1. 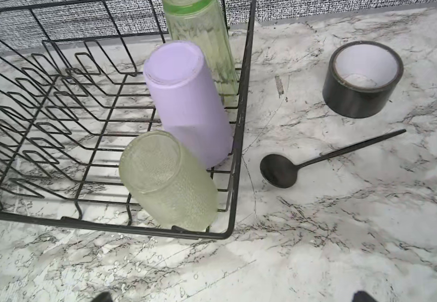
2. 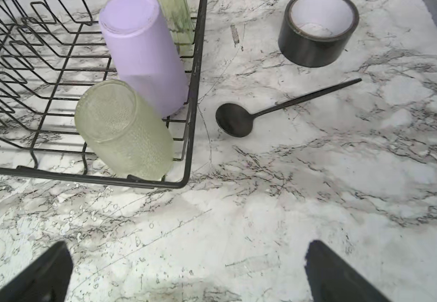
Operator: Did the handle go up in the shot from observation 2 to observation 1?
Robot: no
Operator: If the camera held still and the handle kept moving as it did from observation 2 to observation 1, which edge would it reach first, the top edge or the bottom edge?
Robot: the bottom edge
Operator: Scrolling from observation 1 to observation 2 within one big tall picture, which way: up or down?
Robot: down
